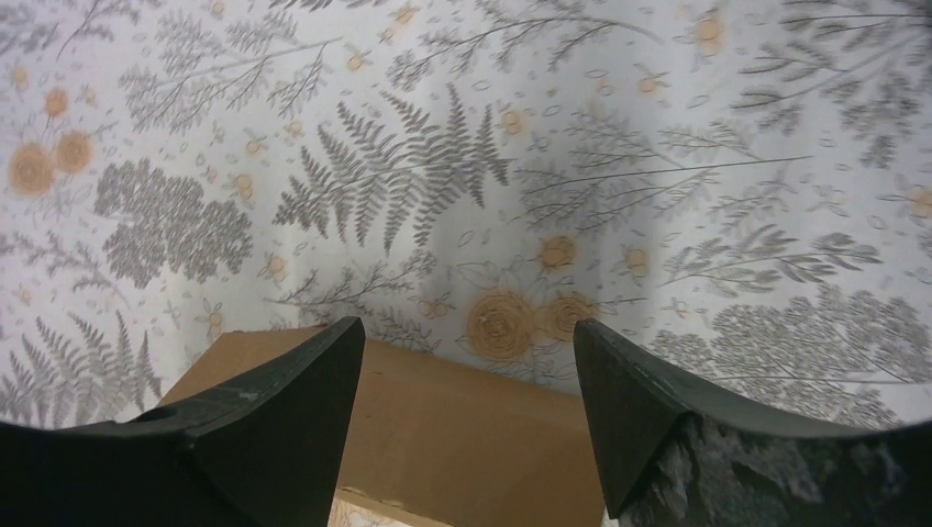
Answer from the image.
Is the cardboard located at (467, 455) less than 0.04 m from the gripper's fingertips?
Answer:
no
